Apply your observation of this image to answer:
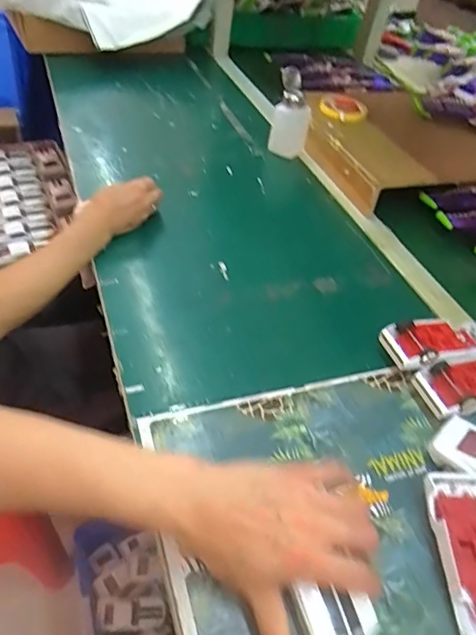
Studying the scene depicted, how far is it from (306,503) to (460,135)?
784mm

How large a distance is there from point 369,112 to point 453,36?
2.230 ft

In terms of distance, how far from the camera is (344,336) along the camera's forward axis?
58.6 centimetres

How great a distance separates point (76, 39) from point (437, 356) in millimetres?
1055

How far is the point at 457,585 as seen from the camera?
381 mm

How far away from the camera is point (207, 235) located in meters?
0.703

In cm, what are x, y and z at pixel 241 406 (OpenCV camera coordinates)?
(0.3, 9.0, 50.1)

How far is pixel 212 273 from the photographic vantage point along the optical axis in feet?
2.133

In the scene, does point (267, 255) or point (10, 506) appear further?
point (267, 255)

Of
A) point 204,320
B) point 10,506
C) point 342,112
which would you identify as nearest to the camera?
point 10,506

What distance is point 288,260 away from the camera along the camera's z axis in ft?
2.228

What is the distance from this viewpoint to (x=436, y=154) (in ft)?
2.801

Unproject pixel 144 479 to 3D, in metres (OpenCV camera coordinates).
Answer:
(-0.065, 0.113, 0.348)

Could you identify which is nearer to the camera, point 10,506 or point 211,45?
point 10,506

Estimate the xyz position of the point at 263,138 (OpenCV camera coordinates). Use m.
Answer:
(0.049, -0.340, 0.947)

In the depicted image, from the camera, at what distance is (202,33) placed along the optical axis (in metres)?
1.228

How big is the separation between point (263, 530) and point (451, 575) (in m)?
0.159

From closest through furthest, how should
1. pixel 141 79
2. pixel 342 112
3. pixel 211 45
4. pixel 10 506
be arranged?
1. pixel 10 506
2. pixel 342 112
3. pixel 141 79
4. pixel 211 45

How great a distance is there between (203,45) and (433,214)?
82.3cm

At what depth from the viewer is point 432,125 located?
91.7 cm

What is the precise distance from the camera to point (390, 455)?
47.8 centimetres

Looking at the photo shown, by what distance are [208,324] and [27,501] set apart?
29.9 centimetres

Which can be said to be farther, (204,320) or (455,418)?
(204,320)
